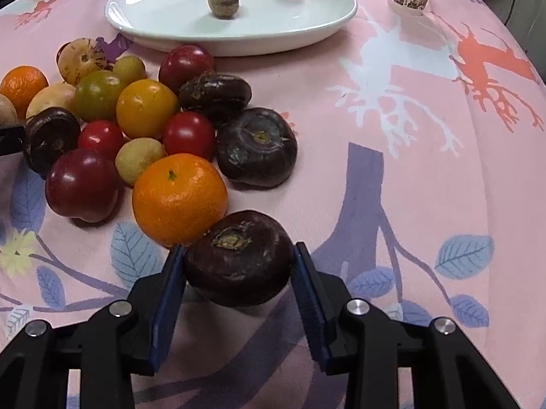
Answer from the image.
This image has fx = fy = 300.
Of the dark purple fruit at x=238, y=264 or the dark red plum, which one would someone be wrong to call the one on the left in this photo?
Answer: the dark purple fruit
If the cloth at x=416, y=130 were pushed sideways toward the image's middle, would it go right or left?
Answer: left
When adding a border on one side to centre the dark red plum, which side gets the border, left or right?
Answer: left
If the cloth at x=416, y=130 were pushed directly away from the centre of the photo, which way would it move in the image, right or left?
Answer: right
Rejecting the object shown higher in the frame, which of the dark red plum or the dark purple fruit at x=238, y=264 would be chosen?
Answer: the dark purple fruit
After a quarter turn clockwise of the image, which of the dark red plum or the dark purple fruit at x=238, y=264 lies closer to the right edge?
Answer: the dark red plum
